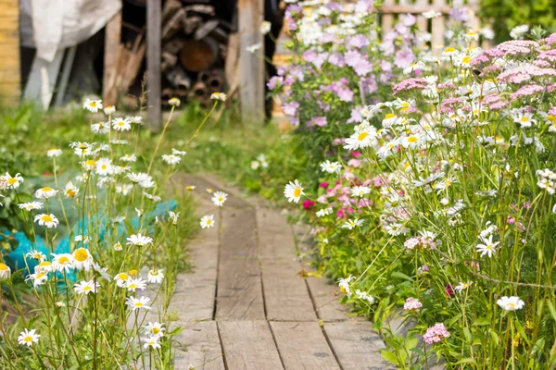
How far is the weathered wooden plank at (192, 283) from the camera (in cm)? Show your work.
Edge pixels: (205, 233), (197, 321)
Physical span ~ 39.7 cm
Span in pixels = sqrt((205 - 197)**2 + (321 - 233)**2) = 88 px
Focal length ~ 800 px
Distance = focal length * physical span / span in pixels = 800 * 39.7 / 88 = 360.9 cm
